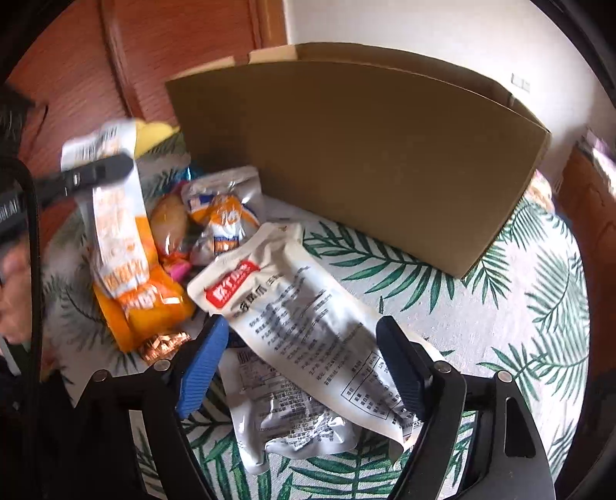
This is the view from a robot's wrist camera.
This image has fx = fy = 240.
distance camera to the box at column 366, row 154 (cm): 12.1
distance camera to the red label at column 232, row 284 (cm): 13.0
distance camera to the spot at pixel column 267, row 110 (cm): 13.3
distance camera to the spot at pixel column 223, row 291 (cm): 12.7
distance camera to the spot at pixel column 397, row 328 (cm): 9.4
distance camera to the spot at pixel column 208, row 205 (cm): 17.2
